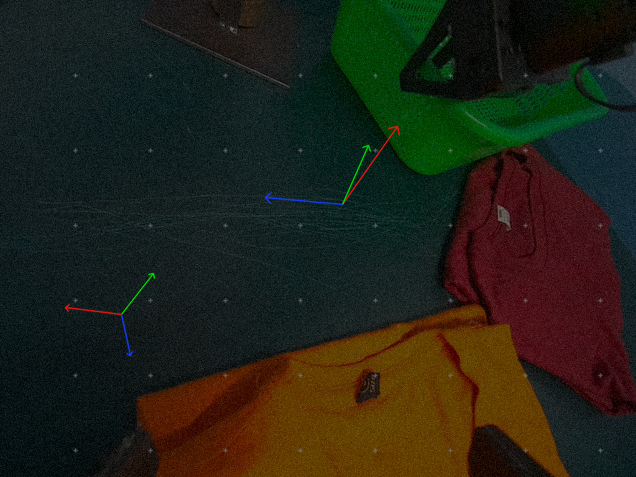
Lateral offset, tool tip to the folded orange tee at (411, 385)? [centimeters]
right 6.7 cm
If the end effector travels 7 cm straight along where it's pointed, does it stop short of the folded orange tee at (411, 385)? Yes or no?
yes
